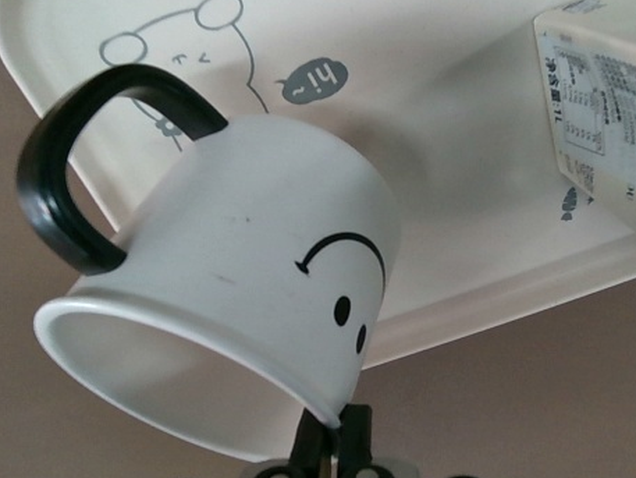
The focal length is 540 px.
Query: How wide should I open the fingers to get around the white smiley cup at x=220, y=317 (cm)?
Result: Close to 9.6cm.
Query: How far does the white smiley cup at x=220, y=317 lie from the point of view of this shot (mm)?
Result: The camera is 124mm from the white smiley cup at x=220, y=317.
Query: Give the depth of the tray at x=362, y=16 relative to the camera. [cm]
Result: Its depth is about 21.2cm.
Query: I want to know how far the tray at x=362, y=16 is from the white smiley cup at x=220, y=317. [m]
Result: About 0.141m, straight-line.
